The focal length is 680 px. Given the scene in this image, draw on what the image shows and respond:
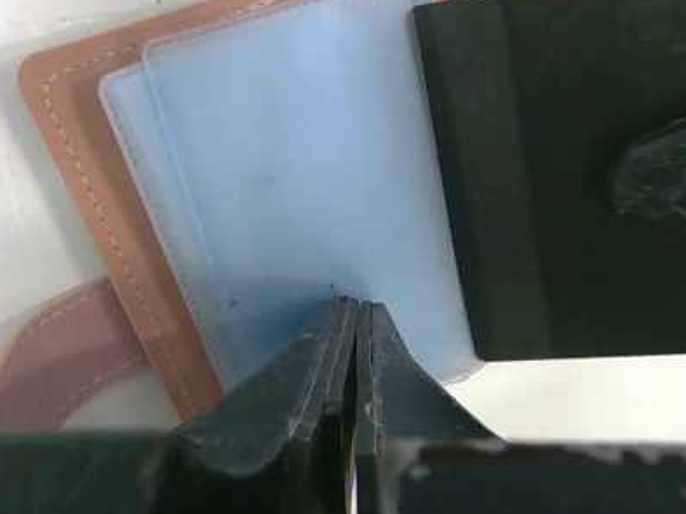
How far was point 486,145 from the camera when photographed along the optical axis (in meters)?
0.144

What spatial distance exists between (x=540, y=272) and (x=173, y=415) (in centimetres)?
8.7

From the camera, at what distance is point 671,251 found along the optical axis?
14.5 cm

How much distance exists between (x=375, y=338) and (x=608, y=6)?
7.7 cm

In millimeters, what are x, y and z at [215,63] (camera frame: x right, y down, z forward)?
(-24, -36, 126)

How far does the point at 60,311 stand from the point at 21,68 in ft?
0.147

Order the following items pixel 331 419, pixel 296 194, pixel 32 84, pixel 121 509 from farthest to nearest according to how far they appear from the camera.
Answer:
pixel 296 194 > pixel 32 84 > pixel 331 419 > pixel 121 509

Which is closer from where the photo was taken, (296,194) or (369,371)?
(369,371)

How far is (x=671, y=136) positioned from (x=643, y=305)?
0.045 meters

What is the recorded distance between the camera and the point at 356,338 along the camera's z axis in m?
0.121

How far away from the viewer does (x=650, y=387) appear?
0.219m

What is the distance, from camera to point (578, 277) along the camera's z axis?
153mm

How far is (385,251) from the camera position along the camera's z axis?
0.496 feet

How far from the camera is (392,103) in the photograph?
14.1 centimetres

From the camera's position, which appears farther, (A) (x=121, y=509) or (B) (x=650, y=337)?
(B) (x=650, y=337)

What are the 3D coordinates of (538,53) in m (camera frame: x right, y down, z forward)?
(0.039, -0.041, 0.133)

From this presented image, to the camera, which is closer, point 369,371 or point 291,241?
point 369,371

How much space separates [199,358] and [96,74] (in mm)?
59

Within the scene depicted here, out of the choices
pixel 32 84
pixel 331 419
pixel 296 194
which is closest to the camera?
pixel 331 419

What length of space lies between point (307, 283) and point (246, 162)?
0.096ft

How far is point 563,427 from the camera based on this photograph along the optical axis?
206 mm

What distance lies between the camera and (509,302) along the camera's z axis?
0.528 feet

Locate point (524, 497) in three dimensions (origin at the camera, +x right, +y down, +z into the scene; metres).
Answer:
(0.009, 0.011, 0.032)
